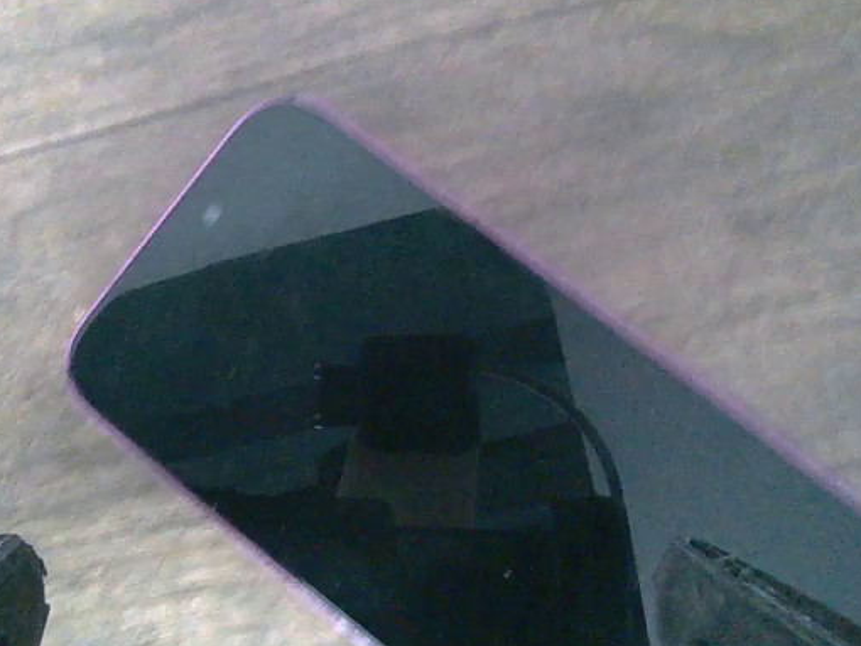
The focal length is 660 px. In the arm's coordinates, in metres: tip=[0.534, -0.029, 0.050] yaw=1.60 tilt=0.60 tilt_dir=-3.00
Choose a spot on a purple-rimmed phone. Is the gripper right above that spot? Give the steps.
Purple-rimmed phone: pixel (444, 478)
Spot straight below the gripper: (357, 553)
Gap right in the image ≈ 0.015 m
Gap up in the image ≈ 0.014 m
Image right, in the arm's axes = (cos(yaw), sin(yaw)) = (cos(1.60), sin(1.60)) = (-0.029, 1.000)
Image up, in the arm's axes = (-sin(yaw), cos(yaw)) = (-1.000, -0.029)
Move = gap right × image right + gap up × image up = 0.015 × (-0.029, 1.000) + 0.014 × (-1.000, -0.029) = (-0.014, 0.015) m
Goal = tip + move = (0.534, -0.029) + (-0.014, 0.015) = (0.520, -0.014) m
Length of the move = √((-0.014)² + 0.015²) = 0.021 m
Lined up (within 0.02 m)? 0.021 ≥ 0.02, so no
